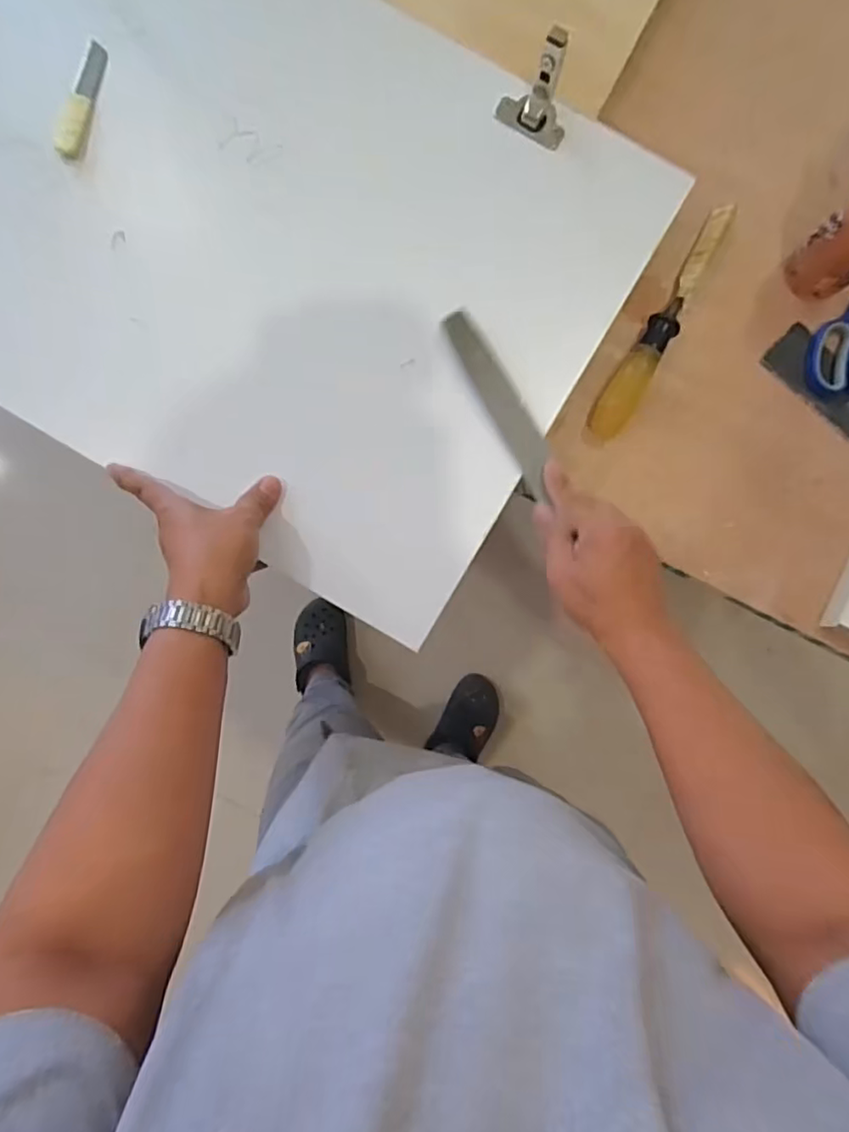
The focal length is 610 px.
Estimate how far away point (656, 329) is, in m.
0.517
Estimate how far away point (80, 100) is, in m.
0.502
